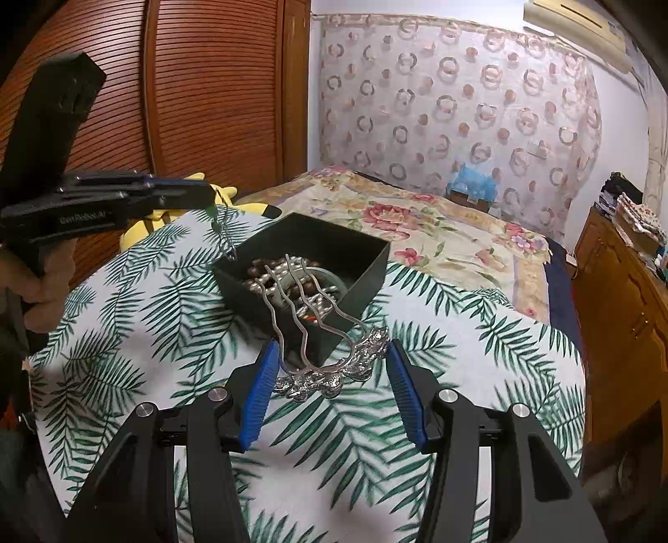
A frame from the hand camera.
Question: Please tell me the depth of the silver hair comb @ (x=329, y=376) as seen from the camera.
Answer: Around 11.8 cm

Question: how far between the wooden wardrobe @ (x=208, y=84) and the silver hair comb @ (x=329, y=376)
Answer: Around 117.5 cm

Question: Can you estimate how far the point at (x=253, y=432) is from the palm-leaf patterned cloth @ (x=146, y=301)?
Answer: Around 28.8 cm

Question: the depth at the palm-leaf patterned cloth @ (x=146, y=301)?
Answer: Around 26.4 cm

Question: From where the camera sits, does the wooden wardrobe @ (x=208, y=84) lie nearer than the point at (x=260, y=69)? True or false?
Answer: True

